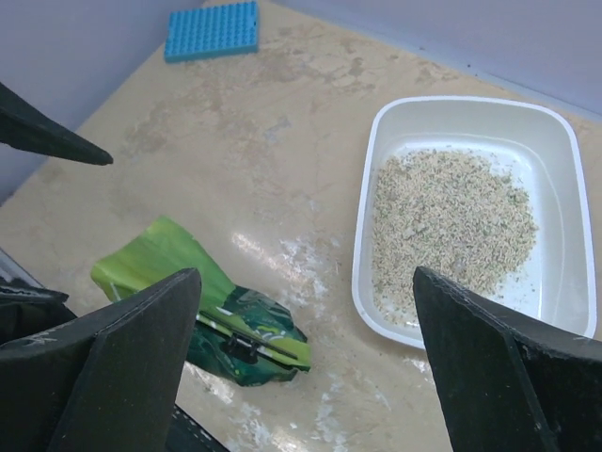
does the spot at pixel column 237, row 193 sit closer to the lens than the spot at pixel column 121, row 388 does
Answer:
no
Find the distance between the spot at pixel column 189, row 241 and the spot at pixel column 237, row 193. Answer in centimetres. Round it.
Answer:
21 cm
Roughly how far is the spot at pixel column 461, row 409 from the spot at pixel column 121, row 388 in the actual scene? Answer in centimetres. Round it.
Answer:
9 cm
Depth reading at the spot at pixel column 189, row 241? Answer in centimetres. Round it.
Answer:
42 cm
The spot at pixel column 86, row 292 or the spot at pixel column 461, row 409, which one's closer?
Answer:
the spot at pixel column 461, row 409
Which one is less deep in the scene, the spot at pixel column 69, row 29 or the spot at pixel column 437, row 233?
Answer:
the spot at pixel column 437, row 233
The spot at pixel column 69, row 29 to the spot at pixel column 86, row 292, how far? Answer in centimetres. Round it.
Answer:
46 cm
